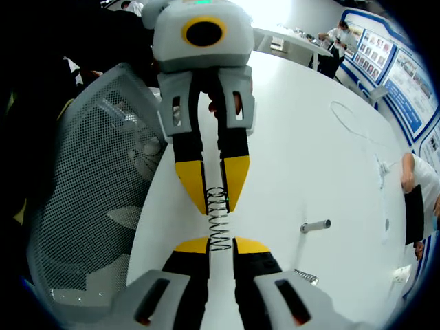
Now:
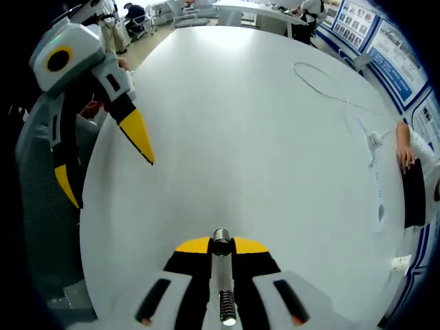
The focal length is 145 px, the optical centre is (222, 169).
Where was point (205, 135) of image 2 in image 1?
[284, 152]
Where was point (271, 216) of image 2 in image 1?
[324, 213]
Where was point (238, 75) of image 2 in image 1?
[297, 109]
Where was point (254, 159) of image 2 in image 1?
[314, 173]
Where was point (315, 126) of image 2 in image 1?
[346, 155]
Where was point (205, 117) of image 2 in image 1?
[281, 138]
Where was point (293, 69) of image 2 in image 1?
[330, 108]
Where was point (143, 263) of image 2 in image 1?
[230, 251]
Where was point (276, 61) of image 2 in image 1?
[319, 99]
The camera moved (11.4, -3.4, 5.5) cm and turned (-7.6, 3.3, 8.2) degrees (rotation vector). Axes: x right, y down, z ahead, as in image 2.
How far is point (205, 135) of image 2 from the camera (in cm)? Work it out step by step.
Same point in image 1: (284, 152)
Lens distortion: too large to triangulate
Estimated depth ≈ 19.3 cm
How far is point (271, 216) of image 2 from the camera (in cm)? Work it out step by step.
Same point in image 1: (324, 213)
Lens distortion: too large to triangulate
Estimated depth ≈ 16.2 cm
